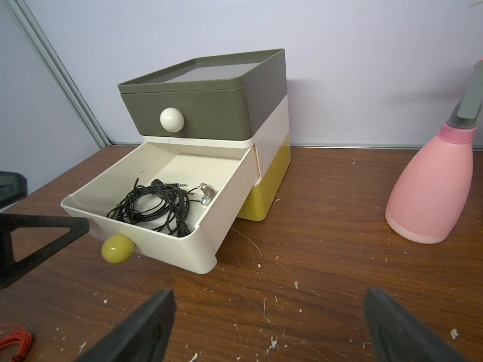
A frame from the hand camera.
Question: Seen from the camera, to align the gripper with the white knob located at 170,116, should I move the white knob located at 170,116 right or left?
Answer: right

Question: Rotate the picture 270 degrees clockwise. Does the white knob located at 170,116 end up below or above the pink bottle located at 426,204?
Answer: below

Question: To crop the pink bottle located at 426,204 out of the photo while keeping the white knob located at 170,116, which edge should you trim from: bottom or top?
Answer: bottom

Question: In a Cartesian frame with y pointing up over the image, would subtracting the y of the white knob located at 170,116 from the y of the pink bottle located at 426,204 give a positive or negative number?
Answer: negative

